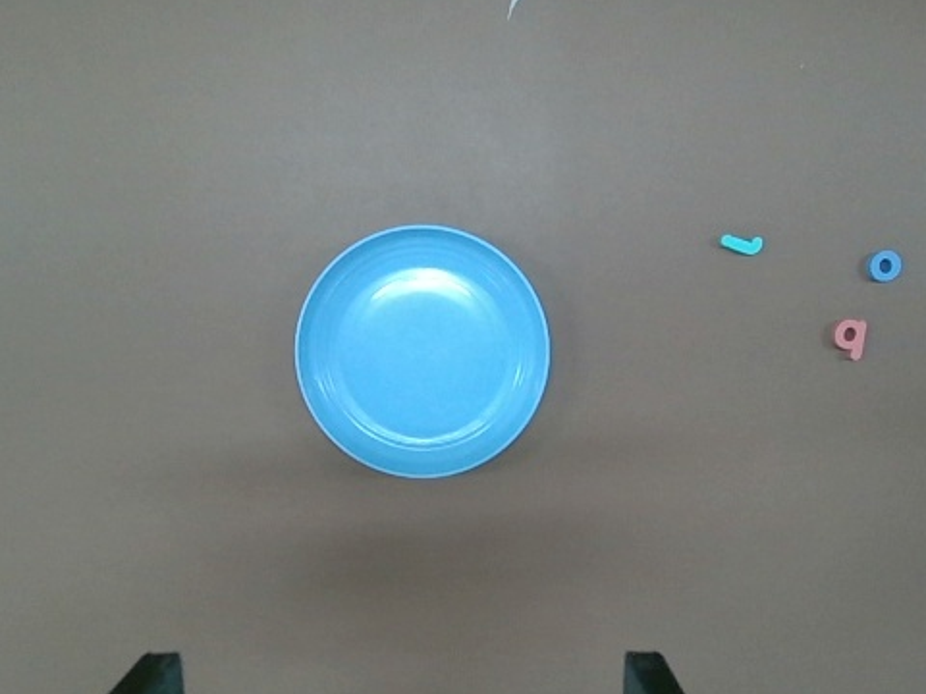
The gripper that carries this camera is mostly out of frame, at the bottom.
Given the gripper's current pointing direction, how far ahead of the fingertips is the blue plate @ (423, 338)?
Estimated 44.0 centimetres.
